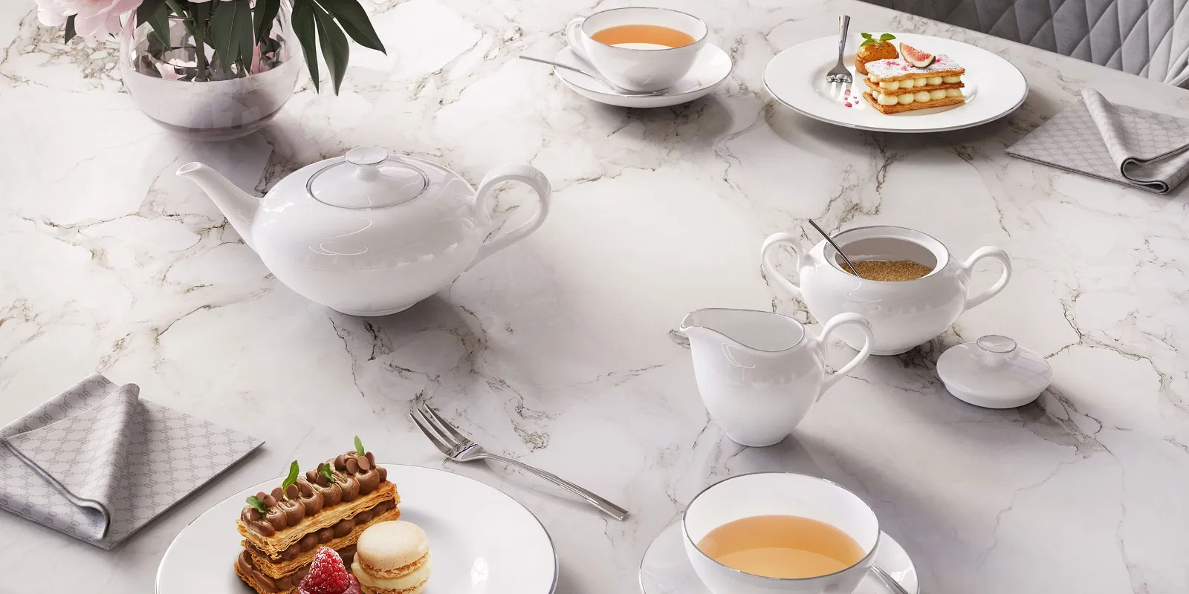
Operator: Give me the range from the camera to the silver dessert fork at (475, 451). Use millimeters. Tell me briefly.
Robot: 885mm from the camera.
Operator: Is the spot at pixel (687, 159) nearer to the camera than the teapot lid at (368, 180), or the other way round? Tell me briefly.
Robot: It's the teapot lid at (368, 180).
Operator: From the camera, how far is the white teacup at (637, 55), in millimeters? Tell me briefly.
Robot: I'd say 1217mm.
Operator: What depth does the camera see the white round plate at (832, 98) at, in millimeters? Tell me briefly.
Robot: 1255mm.
